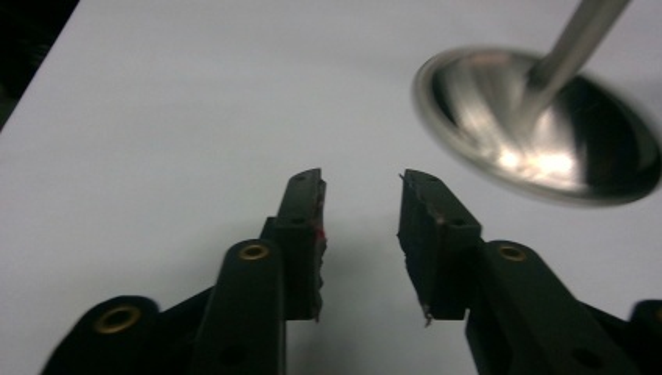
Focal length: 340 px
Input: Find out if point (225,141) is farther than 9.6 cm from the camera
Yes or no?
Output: yes
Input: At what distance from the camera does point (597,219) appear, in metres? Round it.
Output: Maybe 0.16 m.
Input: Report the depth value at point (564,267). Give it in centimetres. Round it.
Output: 14 cm from the camera.
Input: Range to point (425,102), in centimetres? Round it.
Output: 20 cm.
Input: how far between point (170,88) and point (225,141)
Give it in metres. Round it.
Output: About 0.06 m apart.
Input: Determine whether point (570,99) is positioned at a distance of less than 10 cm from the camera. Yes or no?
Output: no
